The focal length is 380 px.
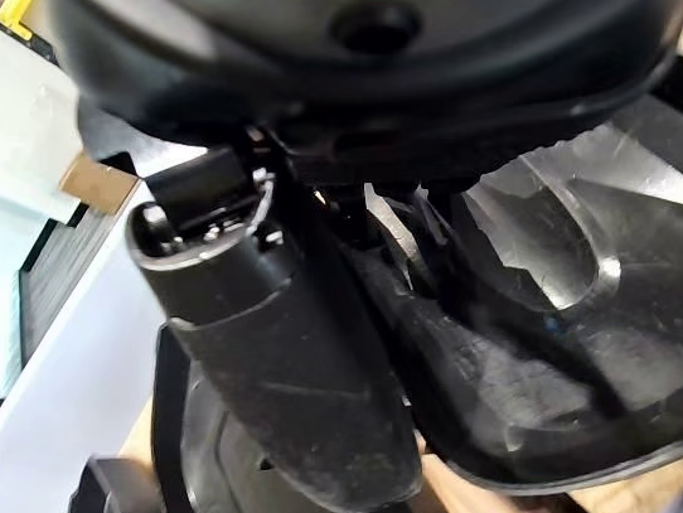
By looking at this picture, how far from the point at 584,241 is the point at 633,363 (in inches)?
1.84

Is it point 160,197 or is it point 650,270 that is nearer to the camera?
point 160,197

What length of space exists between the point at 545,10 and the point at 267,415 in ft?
0.251

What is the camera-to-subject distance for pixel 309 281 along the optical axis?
67 millimetres

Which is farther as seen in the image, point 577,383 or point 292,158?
point 577,383

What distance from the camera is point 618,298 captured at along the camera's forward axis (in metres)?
0.134

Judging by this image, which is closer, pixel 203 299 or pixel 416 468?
pixel 203 299

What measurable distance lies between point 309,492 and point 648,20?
10.1 centimetres

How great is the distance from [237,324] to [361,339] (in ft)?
0.083

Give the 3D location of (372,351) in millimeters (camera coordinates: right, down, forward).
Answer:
(7, 20, 80)

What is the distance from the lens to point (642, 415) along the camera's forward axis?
0.111 meters

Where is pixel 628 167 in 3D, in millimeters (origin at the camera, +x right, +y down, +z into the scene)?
(112, -35, 148)

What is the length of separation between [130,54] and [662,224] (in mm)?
166

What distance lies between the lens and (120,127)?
0.202 feet

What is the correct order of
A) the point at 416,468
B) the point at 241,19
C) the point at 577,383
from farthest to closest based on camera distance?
1. the point at 577,383
2. the point at 416,468
3. the point at 241,19

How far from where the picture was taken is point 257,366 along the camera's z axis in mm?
69

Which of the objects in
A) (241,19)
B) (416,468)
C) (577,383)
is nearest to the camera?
(241,19)

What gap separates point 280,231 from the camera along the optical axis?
0.063 m

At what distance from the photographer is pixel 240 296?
0.063 meters

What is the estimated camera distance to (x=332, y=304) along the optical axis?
7.1 cm

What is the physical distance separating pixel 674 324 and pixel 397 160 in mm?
122

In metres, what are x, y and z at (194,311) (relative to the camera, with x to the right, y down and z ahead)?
(-0.025, 0.009, 0.064)

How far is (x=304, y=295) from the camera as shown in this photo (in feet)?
0.218
